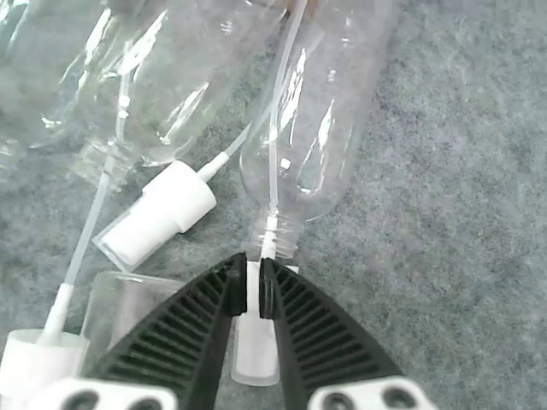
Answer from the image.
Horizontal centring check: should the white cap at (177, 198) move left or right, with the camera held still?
Right
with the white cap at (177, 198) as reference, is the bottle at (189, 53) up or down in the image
Up
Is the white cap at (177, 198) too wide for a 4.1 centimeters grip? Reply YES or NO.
NO
